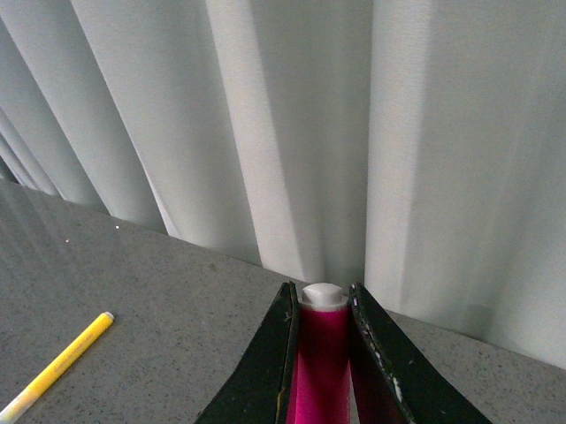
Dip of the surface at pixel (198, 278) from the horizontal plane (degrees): 0
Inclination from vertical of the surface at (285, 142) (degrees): 2
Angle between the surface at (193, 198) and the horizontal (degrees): 86
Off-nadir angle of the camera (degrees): 56
